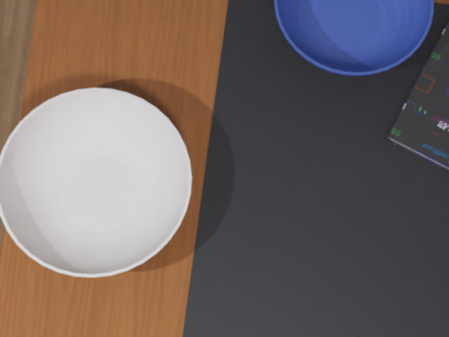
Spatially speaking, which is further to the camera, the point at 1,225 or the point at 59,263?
the point at 1,225

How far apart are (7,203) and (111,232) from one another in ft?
0.35

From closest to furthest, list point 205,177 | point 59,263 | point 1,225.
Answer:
1. point 59,263
2. point 205,177
3. point 1,225

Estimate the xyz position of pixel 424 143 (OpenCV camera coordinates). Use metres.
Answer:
(0.208, -0.026, 1.034)

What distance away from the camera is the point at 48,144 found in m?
1.02

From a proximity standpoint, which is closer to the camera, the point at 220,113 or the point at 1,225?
the point at 220,113

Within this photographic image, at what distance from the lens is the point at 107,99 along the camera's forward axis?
101.1cm

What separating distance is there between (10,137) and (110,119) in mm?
104

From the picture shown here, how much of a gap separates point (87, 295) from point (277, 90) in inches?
11.52

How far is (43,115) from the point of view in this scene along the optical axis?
1004mm

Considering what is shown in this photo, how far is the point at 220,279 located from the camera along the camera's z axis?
39.51 inches

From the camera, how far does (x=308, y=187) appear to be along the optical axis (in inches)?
40.56

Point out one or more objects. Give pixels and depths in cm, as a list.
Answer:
- bowl [94, 182]: 102.7 cm

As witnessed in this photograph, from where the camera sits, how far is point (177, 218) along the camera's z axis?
971mm

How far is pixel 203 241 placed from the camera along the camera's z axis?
3.326 feet

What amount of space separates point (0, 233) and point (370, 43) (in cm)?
97.4

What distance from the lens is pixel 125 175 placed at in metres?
1.03

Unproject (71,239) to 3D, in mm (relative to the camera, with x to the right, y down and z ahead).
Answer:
(-155, 72, 1006)
